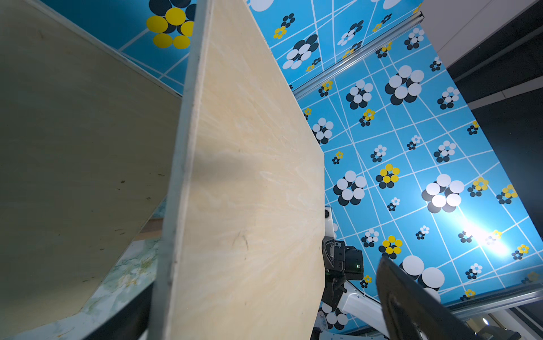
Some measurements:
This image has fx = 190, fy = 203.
Q1. Based on this wrist cam shot, is the plywood board at (240, 282) left of where the TCP is now?
A1. Yes.

Q2. In the camera on the hand, the plywood board at (240, 282) is how much up or down from the gripper center line?
A2. Down 11 millimeters.

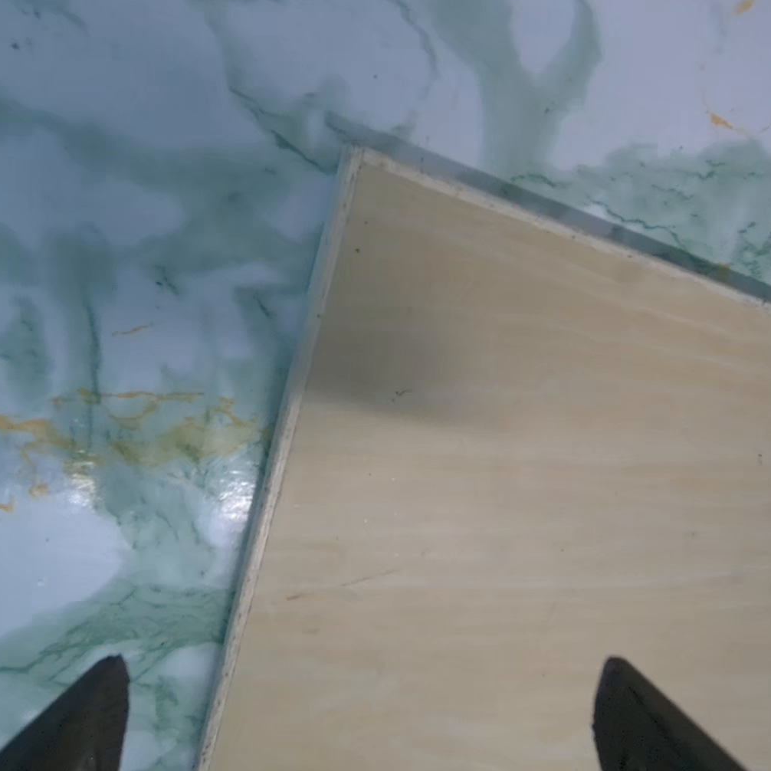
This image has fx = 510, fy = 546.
Q3. Based on this wrist cam shot, is the plywood board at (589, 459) left of where the TCP is now?
A3. No.

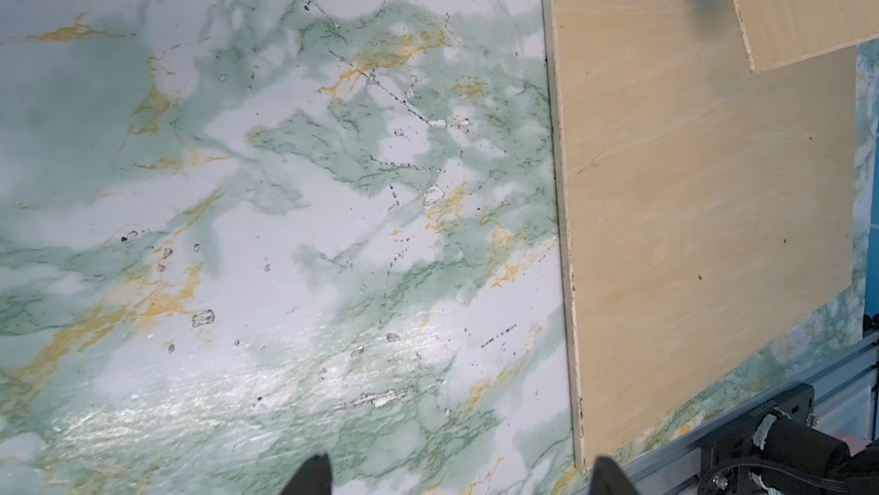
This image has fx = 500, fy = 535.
Q4. Based on this wrist cam shot, is the plywood board at (704, 155) left of where the TCP is now?
A4. No.

